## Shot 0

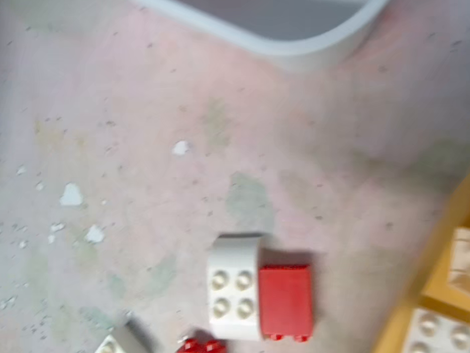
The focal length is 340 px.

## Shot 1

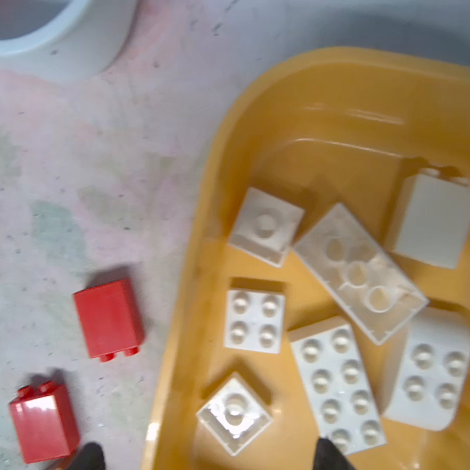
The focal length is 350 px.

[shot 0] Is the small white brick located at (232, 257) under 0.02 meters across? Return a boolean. false
